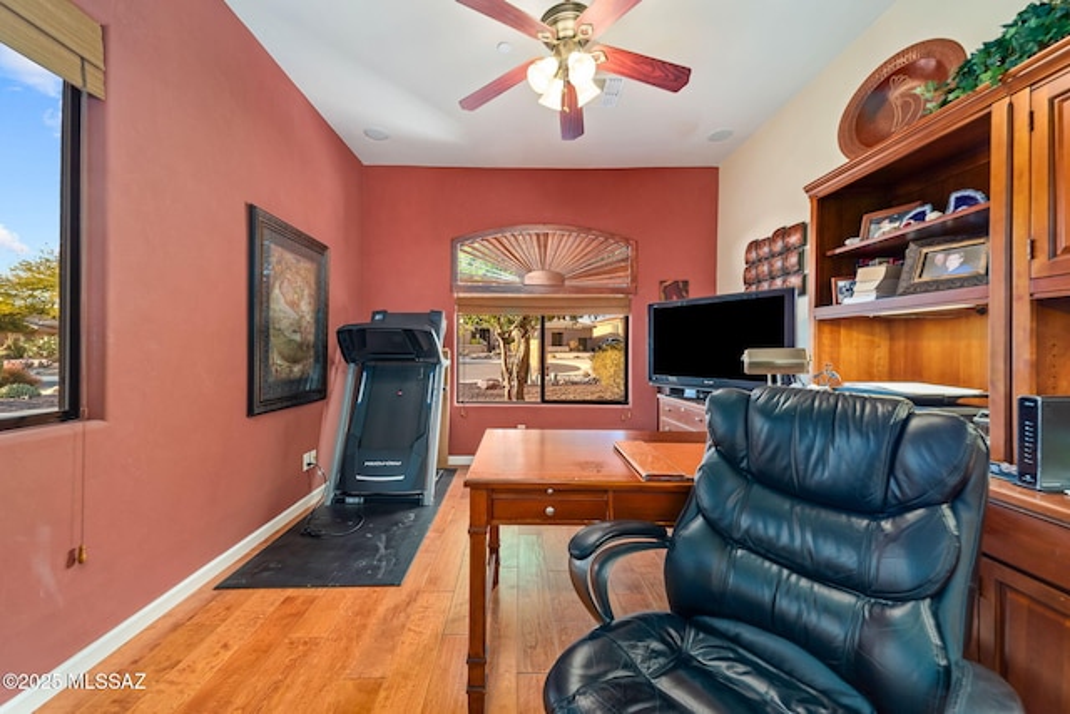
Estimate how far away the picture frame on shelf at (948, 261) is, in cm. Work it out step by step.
Opposite edges: (901, 269), (989, 259)
Real span ≈ 32.8 cm
Apparent span = √((989 - 901)² + (269 - 259)²) = 89 px
Focal length ≈ 420 px
Depth = focal length × real span / apparent span = 420 × 32.8 / 89 = 154.8 cm
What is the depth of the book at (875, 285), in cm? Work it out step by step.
Opposite edges: (843, 302), (900, 266)
Real span ≈ 28.7 cm
Apparent span = √((900 - 843)² + (302 - 266)²) = 67 px
Depth = focal length × real span / apparent span = 420 × 28.7 / 67 = 179.9 cm
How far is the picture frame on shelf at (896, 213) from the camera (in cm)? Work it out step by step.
Opposite edges: (862, 239), (920, 201)
Real span ≈ 30.3 cm
Apparent span = √((920 - 862)² + (239 - 201)²) = 69 px
Depth = focal length × real span / apparent span = 420 × 30.3 / 69 = 184.4 cm
